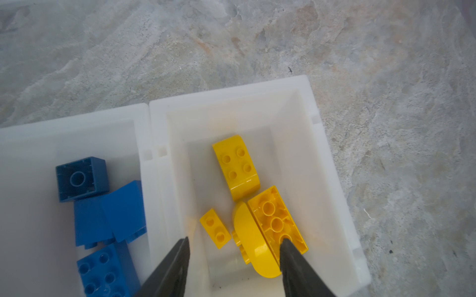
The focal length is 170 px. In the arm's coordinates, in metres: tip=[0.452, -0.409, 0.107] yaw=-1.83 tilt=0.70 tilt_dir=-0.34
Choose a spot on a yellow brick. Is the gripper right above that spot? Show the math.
Yellow brick: at (276, 225)
Going straight down, the gripper lands at: (227, 226)
Gap right in the image ≈ 0.047 m
Gap up in the image ≈ 0.001 m
Image right, in the arm's axes = (cos(yaw), sin(yaw)) = (cos(-1.83), sin(-1.83)) = (-0.256, -0.967)
Image up, in the arm's axes = (-sin(yaw), cos(yaw)) = (0.967, -0.256)
Move = gap right · image right + gap up · image up = 0.047 · (-0.256, -0.967) + 0.001 · (0.967, -0.256) = (-0.011, -0.046) m
Goal = tip + move = (0.452, -0.409) + (-0.011, -0.046) = (0.441, -0.455) m
Length of the move = √((-0.011)² + (-0.046)²) = 0.047 m
Lined up (within 0.02 m)? 0.047 ≥ 0.02, so no
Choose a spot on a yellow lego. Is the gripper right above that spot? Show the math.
Yellow lego: at (238, 169)
Going straight down, the gripper lands at: (227, 226)
Gap right in the image ≈ 0.010 m
Gap up in the image ≈ 0.051 m
Image right, in the arm's axes = (cos(yaw), sin(yaw)) = (cos(-1.83), sin(-1.83)) = (-0.256, -0.967)
Image up, in the arm's axes = (-sin(yaw), cos(yaw)) = (0.967, -0.256)
Move = gap right · image right + gap up · image up = 0.010 · (-0.256, -0.967) + 0.051 · (0.967, -0.256) = (0.047, -0.023) m
Goal = tip + move = (0.452, -0.409) + (0.047, -0.023) = (0.499, -0.432) m
Length of the move = √(0.047² + (-0.023)²) = 0.052 m
Lined up (within 0.02 m)? 0.052 ≥ 0.02, so no
